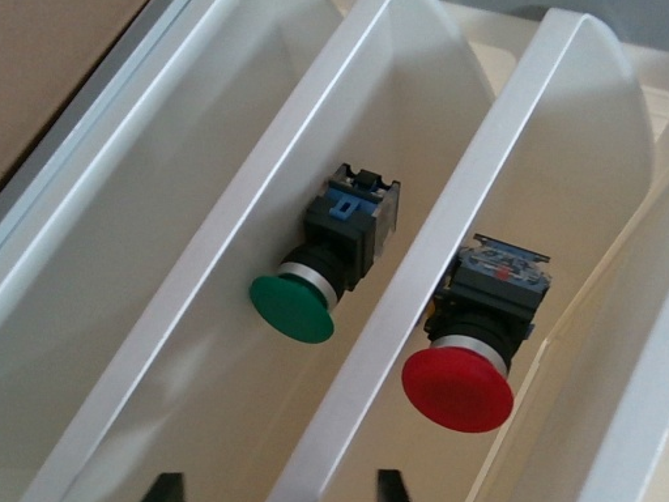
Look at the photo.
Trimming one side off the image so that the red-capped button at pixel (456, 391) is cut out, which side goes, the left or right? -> right
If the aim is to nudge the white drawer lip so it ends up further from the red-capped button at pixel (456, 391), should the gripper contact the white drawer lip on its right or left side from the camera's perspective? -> right
